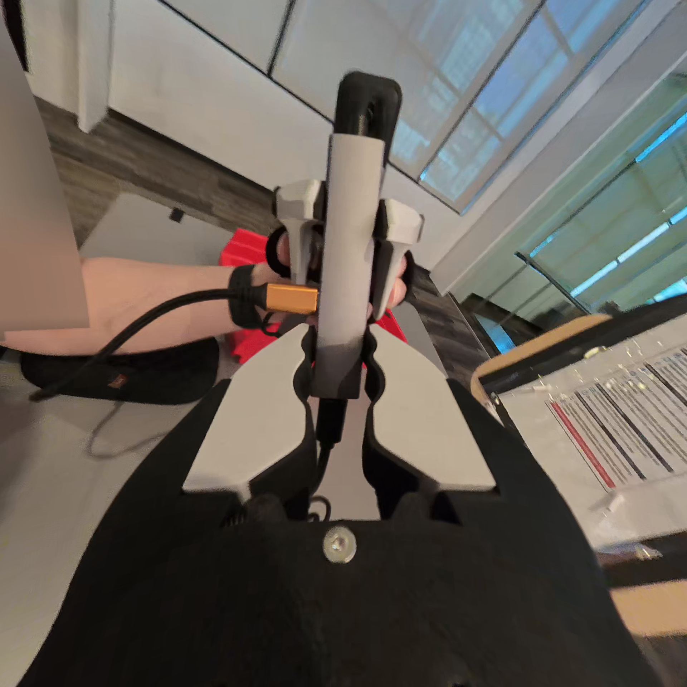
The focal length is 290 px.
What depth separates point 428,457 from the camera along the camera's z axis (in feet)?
0.23

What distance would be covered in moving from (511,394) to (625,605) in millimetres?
250

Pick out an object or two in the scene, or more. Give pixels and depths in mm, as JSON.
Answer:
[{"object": "orange metal plug", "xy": [292, 298], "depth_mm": 118}, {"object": "black plug", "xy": [332, 420], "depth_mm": 134}]

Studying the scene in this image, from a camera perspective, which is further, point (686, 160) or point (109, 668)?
point (686, 160)

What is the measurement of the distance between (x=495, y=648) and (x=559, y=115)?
12.688 ft

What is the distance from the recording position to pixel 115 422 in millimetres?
302

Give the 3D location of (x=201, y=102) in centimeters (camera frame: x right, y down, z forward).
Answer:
(-103.1, -175.4, 209.5)

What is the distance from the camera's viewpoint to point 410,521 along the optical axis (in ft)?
0.18

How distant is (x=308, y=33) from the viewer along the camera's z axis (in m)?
1.97

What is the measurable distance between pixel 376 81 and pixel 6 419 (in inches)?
16.17

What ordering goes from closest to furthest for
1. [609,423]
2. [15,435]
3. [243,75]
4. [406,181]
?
[15,435] < [609,423] < [243,75] < [406,181]

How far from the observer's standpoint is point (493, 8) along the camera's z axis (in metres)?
2.08

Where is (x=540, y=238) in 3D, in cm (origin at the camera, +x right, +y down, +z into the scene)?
(258.6, -137.9, 378.4)

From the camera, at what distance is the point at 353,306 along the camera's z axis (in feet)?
0.39

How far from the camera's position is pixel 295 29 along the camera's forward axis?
1951 mm

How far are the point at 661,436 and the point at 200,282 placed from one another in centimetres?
54.0

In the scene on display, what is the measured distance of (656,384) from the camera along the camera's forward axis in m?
0.36

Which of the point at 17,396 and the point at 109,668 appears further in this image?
the point at 17,396
